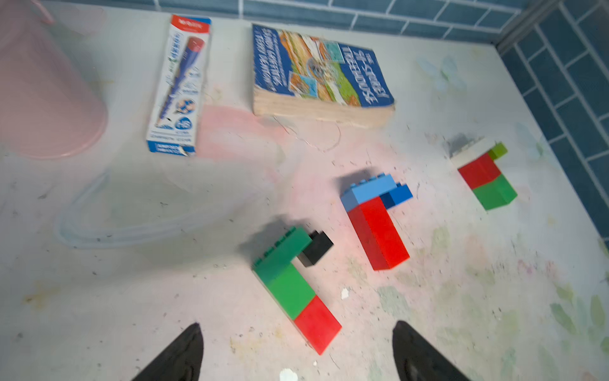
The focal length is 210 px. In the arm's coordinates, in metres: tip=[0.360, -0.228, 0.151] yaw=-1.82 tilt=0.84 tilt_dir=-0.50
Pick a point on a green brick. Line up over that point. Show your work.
Green brick: pixel (292, 292)
Where the gripper would land: (261, 302)
Error right in the image ≈ 0.026 m
Error up in the image ≈ 0.009 m
Image right, in the arm's axes = (cos(yaw), sin(yaw)) = (cos(-1.82), sin(-1.82)) = (-0.247, -0.969)
Image up, in the arm's axes = (-sin(yaw), cos(yaw)) = (0.969, -0.247)
Move = error right × image right + error up × image up = 0.026 × (-0.247, -0.969) + 0.009 × (0.969, -0.247) = (0.002, -0.027) m
New position = tip + move = (0.360, -0.228) + (0.002, -0.027) = (0.362, -0.255) m
Distance to move = √(0.002² + (-0.027)²) = 0.027 m
Lined up before the move (within 0.02 m)? 0.027 ≥ 0.02, so no
